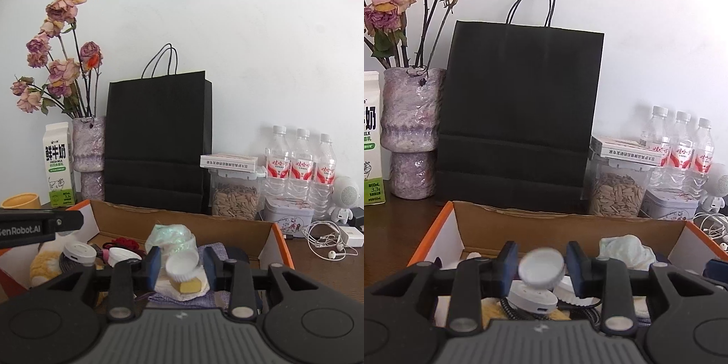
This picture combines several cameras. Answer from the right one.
Q: Depth check: which is nearer the camera, the black bag at column 520, row 111 or the open box at column 562, row 225?
A: the open box
Q: Depth check: which is nearer the camera, the dark wooden counter at column 401, row 225 or the spot at column 689, row 210?
A: the dark wooden counter at column 401, row 225
Q: Depth check: which is nearer the camera, the spot at column 485, row 51 or the spot at column 483, row 190?
A: the spot at column 485, row 51
Q: Depth check: which is nearer the camera, the spot at column 454, row 4 or the spot at column 427, row 241?
A: the spot at column 427, row 241
Q: camera to the spot at column 450, row 182 distance pls
[centimeters]
A: 44.8 cm
Q: Need depth of the spot at column 381, row 75 from the camera. [centimeters]
A: 44.2 cm
Q: Please give distance of the open box at column 562, row 225 from the dark wooden counter at column 401, row 225. [centimeters]
A: 24.9 cm
